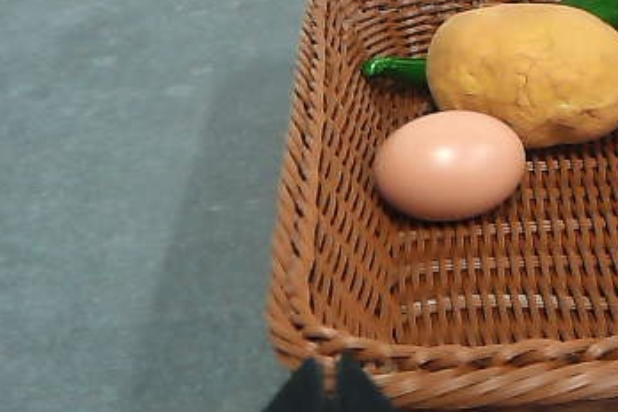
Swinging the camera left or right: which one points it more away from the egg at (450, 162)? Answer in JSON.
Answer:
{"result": "left"}
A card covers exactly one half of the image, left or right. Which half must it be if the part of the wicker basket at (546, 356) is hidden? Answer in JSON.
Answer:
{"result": "right"}
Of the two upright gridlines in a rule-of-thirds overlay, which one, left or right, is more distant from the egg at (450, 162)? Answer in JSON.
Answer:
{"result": "left"}
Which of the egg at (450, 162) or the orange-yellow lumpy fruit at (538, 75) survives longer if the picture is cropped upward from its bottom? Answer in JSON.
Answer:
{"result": "the orange-yellow lumpy fruit"}
